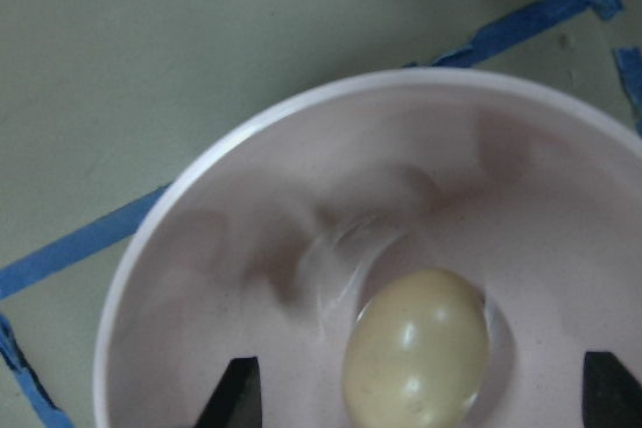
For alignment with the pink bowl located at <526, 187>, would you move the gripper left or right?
Right.
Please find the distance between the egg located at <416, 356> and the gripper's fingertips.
0.9 cm.
